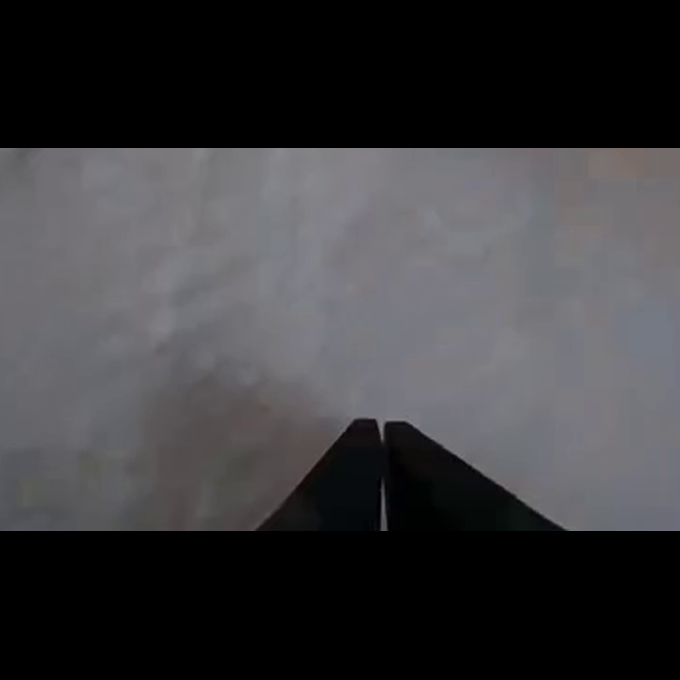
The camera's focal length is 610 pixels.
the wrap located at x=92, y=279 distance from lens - 12.5 centimetres.
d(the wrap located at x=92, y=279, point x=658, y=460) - 13.6 centimetres.
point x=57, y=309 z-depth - 12.3 centimetres.
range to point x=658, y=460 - 14.6 centimetres.
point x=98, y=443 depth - 12.1 centimetres.
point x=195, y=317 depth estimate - 12.8 centimetres.
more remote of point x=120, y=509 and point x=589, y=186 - Point x=589, y=186.
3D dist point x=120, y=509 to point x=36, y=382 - 3.1 centimetres.
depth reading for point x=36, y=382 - 12.0 centimetres.
